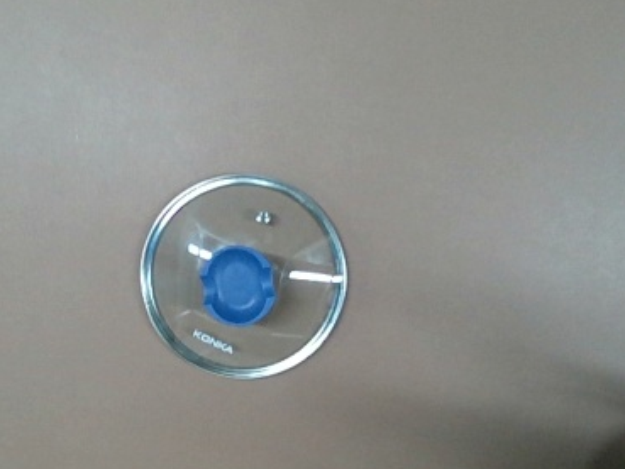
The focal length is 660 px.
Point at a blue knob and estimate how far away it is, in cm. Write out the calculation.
Position in the image: (237, 275)
Edge pixels: (234, 245), (242, 326)
Span in the image = √((242 - 234)² + (326 - 245)²) = 81 px
Real span ≈ 6.2 cm
Distance = focal length · real span / span in the image = 660 · 6.2 / 81 = 50.5 cm
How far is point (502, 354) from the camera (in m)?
0.551
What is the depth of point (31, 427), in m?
0.585
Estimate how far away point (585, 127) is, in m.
0.522
